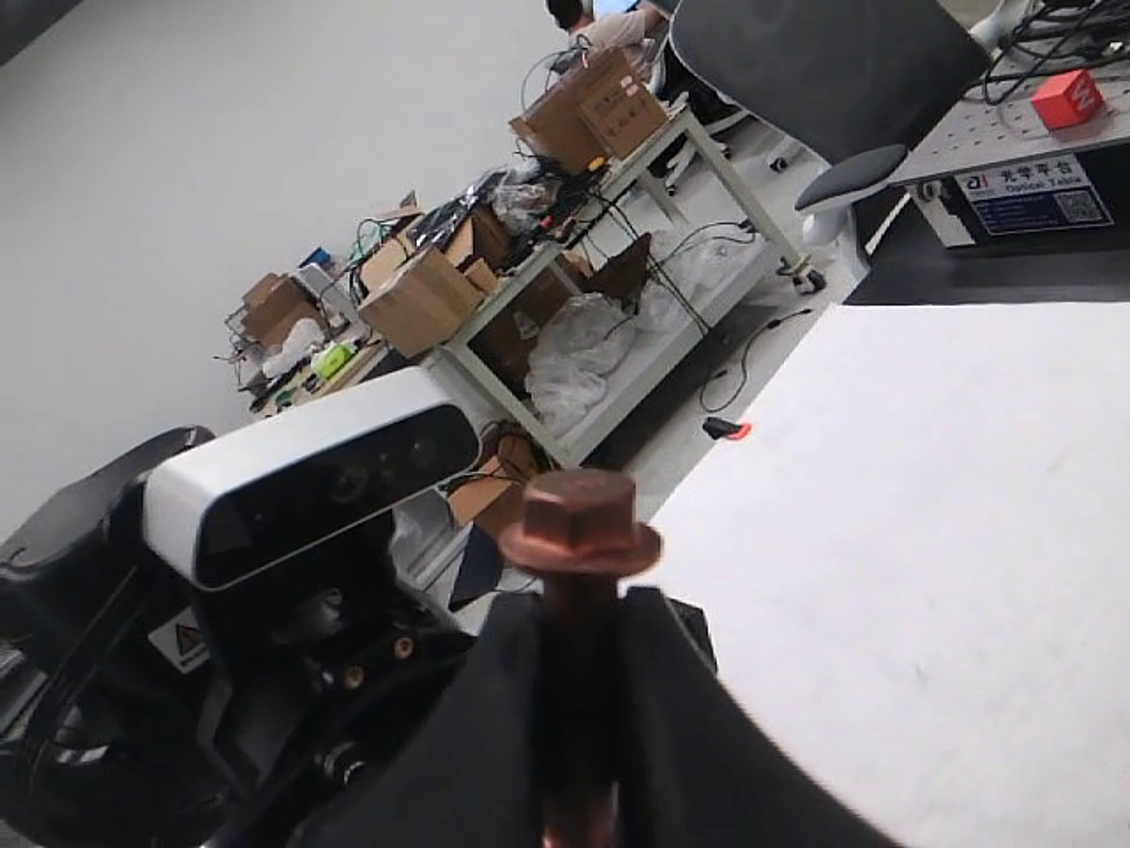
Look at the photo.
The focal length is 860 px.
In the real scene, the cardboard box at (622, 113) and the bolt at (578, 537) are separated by 2.55 m, point to point.
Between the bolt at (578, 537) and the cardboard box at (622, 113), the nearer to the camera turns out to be the bolt.
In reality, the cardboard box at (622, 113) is 0.20 m wide.
